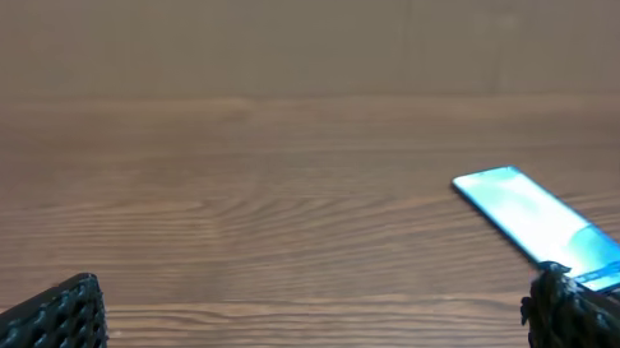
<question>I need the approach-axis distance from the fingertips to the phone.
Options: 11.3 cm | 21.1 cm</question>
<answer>21.1 cm</answer>
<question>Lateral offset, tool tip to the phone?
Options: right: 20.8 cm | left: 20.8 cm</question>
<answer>right: 20.8 cm</answer>
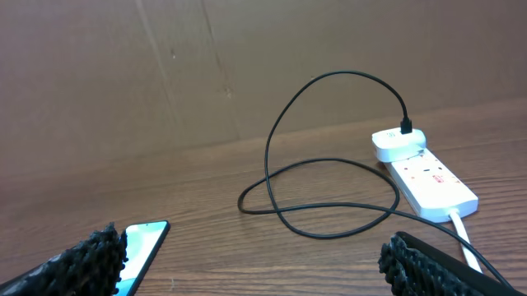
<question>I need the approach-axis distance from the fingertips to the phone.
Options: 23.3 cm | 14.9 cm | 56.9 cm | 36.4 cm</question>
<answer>23.3 cm</answer>
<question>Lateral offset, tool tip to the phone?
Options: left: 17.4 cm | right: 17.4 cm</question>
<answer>left: 17.4 cm</answer>
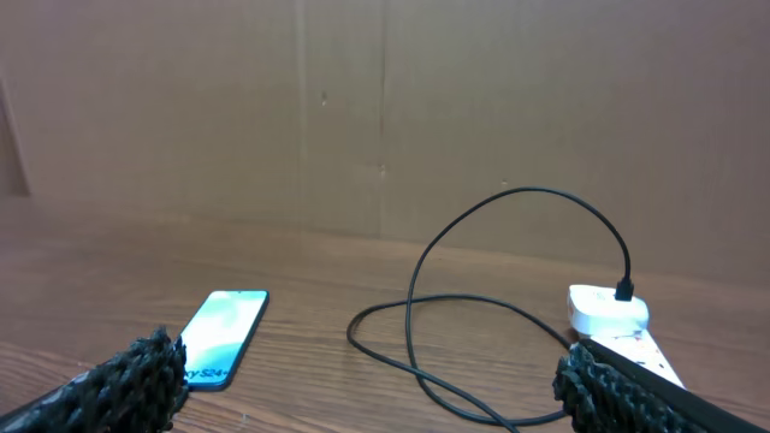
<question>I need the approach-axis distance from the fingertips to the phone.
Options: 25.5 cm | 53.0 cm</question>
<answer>25.5 cm</answer>
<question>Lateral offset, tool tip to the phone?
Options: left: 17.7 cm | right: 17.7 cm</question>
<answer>left: 17.7 cm</answer>
